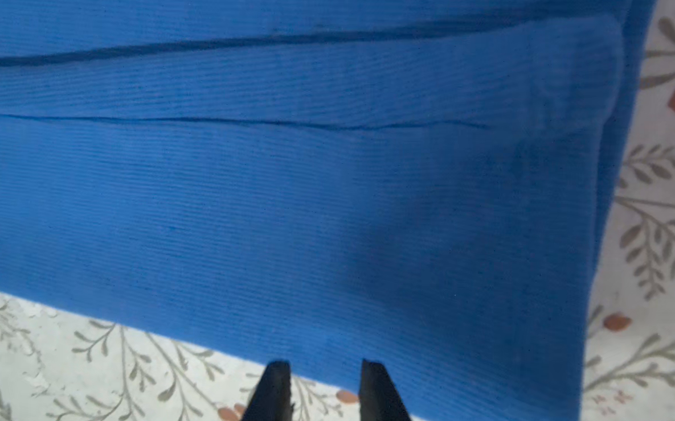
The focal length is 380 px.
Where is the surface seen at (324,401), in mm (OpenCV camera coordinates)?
(-5, 63, 145)

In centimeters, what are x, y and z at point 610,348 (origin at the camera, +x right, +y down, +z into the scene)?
(7.9, 3.7, 11.8)

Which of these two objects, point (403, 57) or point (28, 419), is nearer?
point (403, 57)

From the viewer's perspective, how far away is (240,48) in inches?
4.00

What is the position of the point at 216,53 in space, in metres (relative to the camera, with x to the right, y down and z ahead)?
(-0.034, -0.042, 0.103)

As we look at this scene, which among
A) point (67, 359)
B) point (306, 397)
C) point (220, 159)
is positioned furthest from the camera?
point (67, 359)

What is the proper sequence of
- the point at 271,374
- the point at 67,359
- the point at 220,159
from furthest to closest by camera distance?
the point at 67,359 → the point at 220,159 → the point at 271,374

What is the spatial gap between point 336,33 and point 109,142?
0.262ft

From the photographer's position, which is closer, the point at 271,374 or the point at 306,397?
the point at 271,374

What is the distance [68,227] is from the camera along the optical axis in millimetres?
140

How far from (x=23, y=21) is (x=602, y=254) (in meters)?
0.188

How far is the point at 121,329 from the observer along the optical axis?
0.158 meters

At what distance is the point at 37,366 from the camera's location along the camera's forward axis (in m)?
0.177

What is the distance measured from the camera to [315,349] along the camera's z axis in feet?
0.432

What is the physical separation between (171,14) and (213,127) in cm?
3.3

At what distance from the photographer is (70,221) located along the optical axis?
0.139m

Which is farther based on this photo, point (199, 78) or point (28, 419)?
point (28, 419)

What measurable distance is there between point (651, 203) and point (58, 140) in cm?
17.9

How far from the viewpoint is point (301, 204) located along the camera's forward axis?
0.116 metres

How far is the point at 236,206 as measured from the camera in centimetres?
12.0

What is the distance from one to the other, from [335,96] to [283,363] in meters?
0.064

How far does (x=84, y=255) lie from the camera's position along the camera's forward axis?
0.143 m
